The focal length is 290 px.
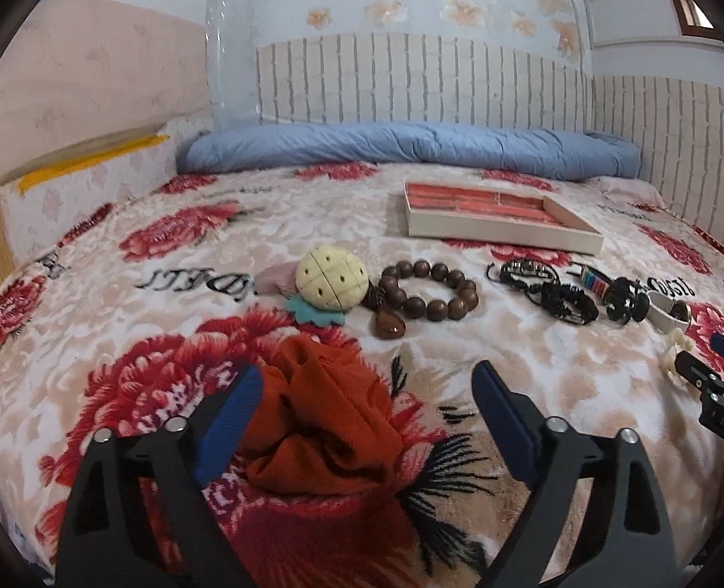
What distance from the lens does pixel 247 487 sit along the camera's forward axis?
111mm

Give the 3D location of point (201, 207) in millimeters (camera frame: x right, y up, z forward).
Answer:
(-370, 197, 572)

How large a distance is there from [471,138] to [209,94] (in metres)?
1.244

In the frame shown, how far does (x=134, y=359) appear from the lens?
18.3 cm

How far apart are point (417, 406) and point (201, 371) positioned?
147 mm

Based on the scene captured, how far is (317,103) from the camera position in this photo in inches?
46.38

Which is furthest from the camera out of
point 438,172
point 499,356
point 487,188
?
point 438,172

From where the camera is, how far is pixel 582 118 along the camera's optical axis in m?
1.050

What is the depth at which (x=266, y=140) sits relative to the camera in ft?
2.987

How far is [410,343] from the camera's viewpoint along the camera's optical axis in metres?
0.214

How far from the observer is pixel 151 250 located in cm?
38.8

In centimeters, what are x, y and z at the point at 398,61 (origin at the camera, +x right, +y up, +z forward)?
(17.1, 109.9, 104.1)

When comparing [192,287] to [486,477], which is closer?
[486,477]

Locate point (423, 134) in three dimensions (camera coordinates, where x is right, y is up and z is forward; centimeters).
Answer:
(21.7, 56.4, 90.0)

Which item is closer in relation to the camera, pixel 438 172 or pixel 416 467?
pixel 416 467

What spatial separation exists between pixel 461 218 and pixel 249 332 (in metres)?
0.294

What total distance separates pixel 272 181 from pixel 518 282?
0.694 metres

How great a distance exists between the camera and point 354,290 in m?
0.233

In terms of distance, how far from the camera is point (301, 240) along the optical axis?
1.247 feet

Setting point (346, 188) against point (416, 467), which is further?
point (346, 188)

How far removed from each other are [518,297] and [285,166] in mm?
922

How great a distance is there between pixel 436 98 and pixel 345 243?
1229mm

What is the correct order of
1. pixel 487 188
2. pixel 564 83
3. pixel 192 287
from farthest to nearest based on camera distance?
pixel 564 83 > pixel 487 188 > pixel 192 287
